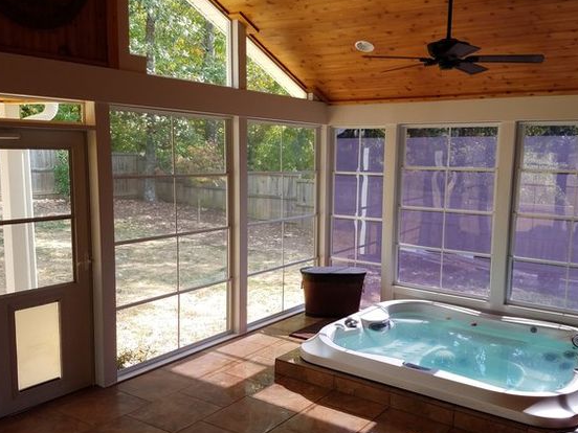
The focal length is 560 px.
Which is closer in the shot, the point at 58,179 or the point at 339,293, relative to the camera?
the point at 58,179

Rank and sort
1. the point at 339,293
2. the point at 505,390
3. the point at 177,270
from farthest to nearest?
the point at 339,293
the point at 177,270
the point at 505,390

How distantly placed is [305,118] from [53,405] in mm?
4055

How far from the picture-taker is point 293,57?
6275 mm

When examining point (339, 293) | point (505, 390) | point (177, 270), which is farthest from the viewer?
point (339, 293)

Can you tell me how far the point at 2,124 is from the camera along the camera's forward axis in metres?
4.00

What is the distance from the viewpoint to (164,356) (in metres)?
5.40

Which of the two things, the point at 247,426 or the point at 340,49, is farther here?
the point at 340,49

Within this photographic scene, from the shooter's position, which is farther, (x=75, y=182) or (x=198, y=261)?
(x=198, y=261)

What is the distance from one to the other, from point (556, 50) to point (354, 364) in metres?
3.30

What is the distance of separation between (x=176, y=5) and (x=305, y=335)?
3.76 m

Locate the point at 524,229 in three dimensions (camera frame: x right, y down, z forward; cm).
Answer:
(256, 14, 602)

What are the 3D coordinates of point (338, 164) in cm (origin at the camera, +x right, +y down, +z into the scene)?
(65, -68, 731)

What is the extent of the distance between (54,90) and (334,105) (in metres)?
3.78

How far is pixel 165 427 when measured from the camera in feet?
13.5

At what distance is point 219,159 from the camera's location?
5785mm

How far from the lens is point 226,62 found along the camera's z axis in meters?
5.85

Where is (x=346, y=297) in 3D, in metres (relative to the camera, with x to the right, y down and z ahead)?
(0.67, 0.95, 6.53)

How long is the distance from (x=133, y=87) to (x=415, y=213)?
3.68 meters

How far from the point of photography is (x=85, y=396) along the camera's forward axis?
4605 mm

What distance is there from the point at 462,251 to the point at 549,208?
108cm

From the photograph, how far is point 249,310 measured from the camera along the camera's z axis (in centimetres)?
644

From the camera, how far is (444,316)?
6124 mm
